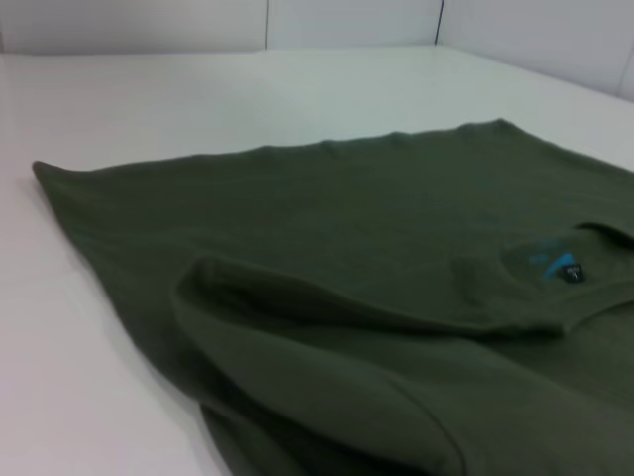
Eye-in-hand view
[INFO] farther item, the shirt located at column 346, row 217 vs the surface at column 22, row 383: the shirt located at column 346, row 217
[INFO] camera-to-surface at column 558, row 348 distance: 32.9 cm
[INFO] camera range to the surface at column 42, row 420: 25.5 cm
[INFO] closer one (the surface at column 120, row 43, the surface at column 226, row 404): the surface at column 226, row 404
